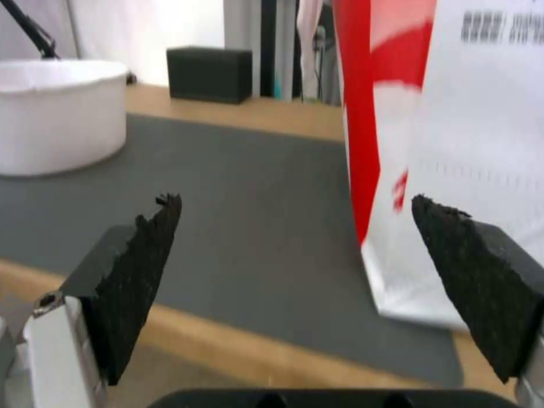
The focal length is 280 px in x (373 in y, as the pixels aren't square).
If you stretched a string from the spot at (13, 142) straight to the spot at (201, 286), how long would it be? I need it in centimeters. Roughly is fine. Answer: 30
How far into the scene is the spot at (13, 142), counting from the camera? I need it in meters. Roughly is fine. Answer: 0.36
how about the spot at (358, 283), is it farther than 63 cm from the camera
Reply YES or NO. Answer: NO
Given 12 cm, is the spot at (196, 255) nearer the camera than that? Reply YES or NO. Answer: NO
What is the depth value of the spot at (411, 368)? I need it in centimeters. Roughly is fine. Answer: 21
